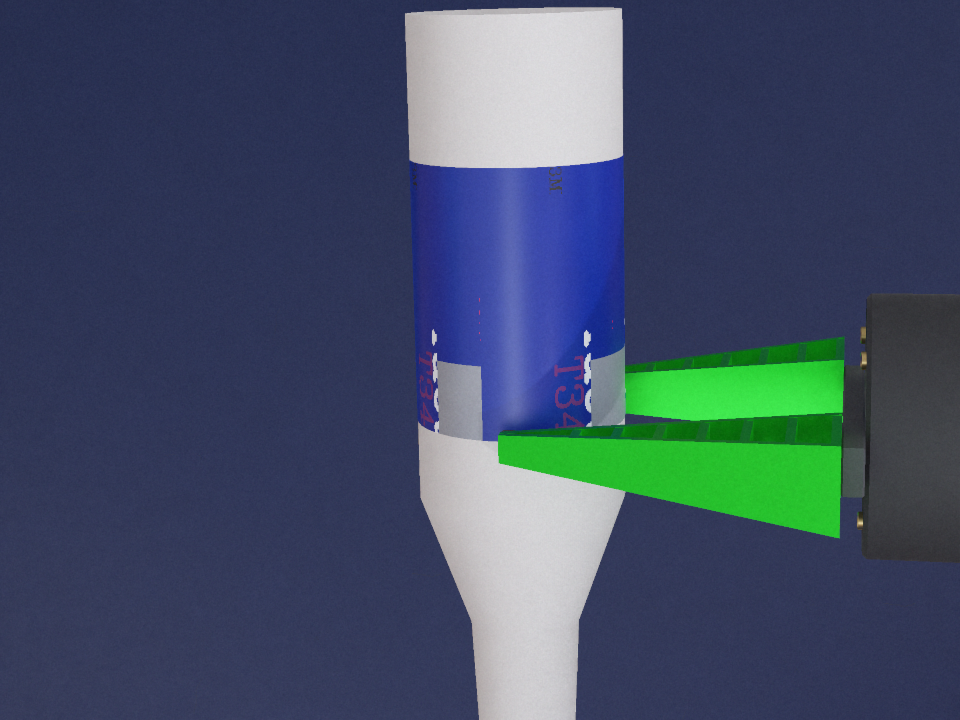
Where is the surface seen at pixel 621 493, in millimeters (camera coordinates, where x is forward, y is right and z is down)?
(521, 41, 38)

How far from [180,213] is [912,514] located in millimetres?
1177

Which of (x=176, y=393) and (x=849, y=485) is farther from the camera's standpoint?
(x=176, y=393)

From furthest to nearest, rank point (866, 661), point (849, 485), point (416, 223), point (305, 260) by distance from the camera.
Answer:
1. point (305, 260)
2. point (866, 661)
3. point (416, 223)
4. point (849, 485)

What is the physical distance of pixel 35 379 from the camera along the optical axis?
1474 mm

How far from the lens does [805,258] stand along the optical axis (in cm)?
152.0

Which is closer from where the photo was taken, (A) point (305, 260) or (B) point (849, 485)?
(B) point (849, 485)

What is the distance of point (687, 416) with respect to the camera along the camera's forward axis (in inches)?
21.66

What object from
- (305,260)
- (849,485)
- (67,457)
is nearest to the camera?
(849,485)

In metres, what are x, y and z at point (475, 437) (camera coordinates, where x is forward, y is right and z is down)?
(0.500, -0.001, 0.021)

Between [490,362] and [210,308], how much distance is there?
3.426 feet

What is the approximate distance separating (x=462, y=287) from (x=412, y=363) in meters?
0.977

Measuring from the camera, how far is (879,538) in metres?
0.485

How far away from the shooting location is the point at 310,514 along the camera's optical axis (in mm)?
1383

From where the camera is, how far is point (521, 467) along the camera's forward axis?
1.607 ft

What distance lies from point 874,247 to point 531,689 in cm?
106.2

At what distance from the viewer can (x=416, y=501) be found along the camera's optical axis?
138.6 centimetres

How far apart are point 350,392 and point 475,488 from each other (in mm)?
954

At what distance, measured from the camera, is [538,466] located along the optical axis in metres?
0.487

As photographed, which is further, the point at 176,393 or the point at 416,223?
the point at 176,393

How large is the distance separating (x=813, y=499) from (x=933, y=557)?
0.202 ft

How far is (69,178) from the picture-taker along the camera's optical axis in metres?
1.611

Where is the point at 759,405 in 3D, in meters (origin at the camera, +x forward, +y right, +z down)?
(0.545, 0.084, 0.014)
